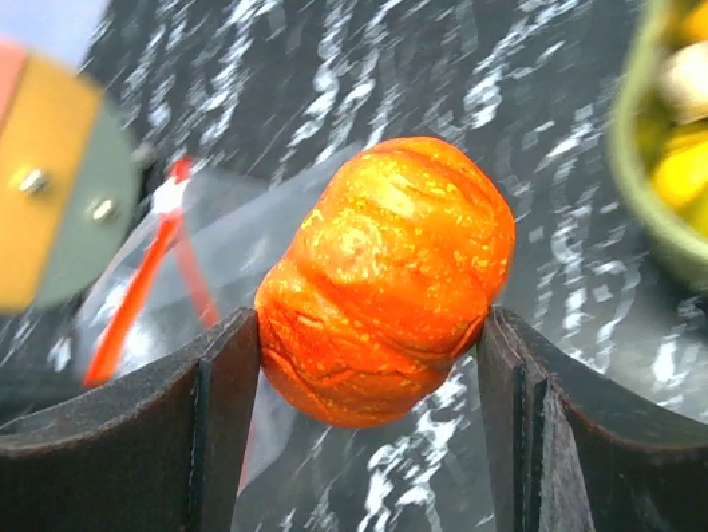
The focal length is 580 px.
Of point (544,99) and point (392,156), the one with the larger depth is point (544,99).
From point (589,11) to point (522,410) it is 48.9 centimeters.
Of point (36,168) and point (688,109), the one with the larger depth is point (36,168).
